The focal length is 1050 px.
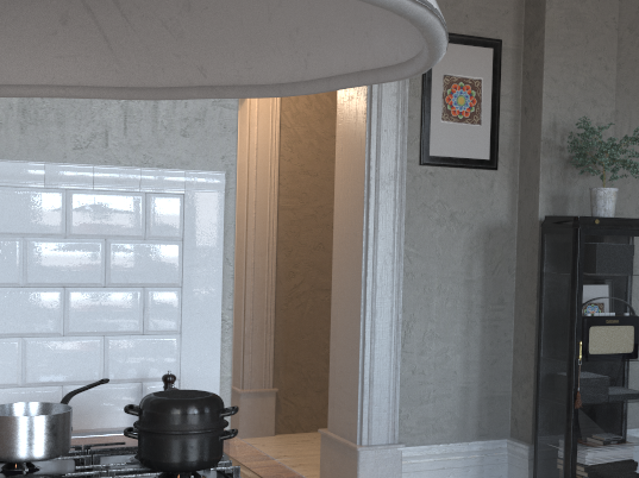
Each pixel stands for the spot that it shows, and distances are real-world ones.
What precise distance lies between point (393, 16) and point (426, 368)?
4944 mm

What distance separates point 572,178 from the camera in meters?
5.38

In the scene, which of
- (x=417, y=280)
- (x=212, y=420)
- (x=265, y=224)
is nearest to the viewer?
(x=212, y=420)

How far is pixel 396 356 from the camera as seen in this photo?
17.1 ft

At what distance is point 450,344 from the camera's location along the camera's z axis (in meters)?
5.35

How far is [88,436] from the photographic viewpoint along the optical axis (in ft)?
8.58

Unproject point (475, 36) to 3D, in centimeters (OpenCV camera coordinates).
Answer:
(80, -104, 535)

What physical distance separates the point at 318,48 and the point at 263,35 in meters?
0.04

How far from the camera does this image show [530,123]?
539 centimetres

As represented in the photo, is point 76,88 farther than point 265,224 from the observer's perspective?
No

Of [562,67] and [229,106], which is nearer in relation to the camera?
[229,106]

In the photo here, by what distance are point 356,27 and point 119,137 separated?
2.30 m

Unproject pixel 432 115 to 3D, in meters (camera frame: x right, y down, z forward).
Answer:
(0.57, -0.62, 5.27)

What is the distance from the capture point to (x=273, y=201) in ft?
22.5

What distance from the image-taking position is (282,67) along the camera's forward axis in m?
0.53

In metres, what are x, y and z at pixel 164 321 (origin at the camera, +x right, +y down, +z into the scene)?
(-0.39, 0.21, 2.72)

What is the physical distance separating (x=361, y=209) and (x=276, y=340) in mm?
1968

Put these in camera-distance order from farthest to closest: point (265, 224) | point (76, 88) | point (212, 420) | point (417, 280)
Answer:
1. point (265, 224)
2. point (417, 280)
3. point (212, 420)
4. point (76, 88)

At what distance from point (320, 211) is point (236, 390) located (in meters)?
1.29

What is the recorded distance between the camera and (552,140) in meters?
5.32

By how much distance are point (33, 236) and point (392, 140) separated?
2813 mm

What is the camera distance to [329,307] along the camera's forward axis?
7.05m

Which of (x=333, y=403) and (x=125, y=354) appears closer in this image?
(x=125, y=354)
